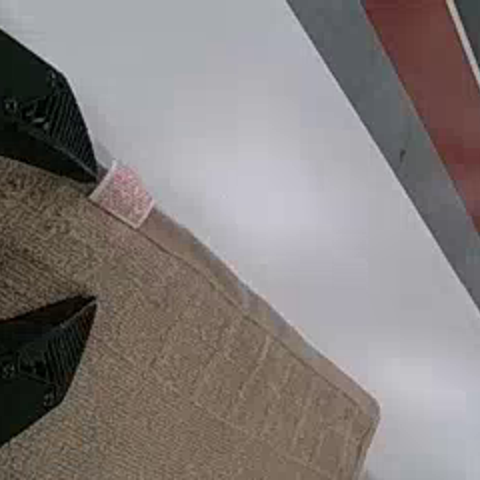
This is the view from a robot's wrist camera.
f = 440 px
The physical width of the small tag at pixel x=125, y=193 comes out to 0.03 metres.
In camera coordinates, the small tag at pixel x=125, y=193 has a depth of 0.20 metres.
